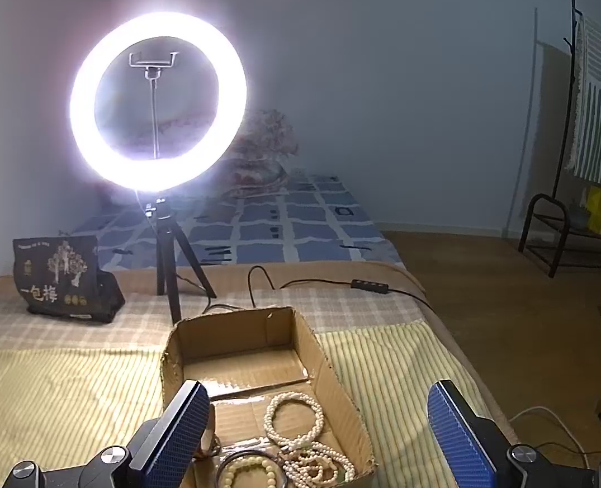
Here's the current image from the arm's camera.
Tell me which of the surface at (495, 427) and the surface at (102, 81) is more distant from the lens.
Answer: the surface at (102, 81)
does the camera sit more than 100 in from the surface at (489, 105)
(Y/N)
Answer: N
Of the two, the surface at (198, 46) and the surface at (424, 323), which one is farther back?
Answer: the surface at (424, 323)
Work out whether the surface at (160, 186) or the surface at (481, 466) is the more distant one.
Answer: the surface at (160, 186)
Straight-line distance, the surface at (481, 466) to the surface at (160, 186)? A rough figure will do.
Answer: 20 in
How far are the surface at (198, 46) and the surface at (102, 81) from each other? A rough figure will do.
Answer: 6 in
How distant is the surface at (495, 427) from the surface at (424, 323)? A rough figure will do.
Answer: 18 in
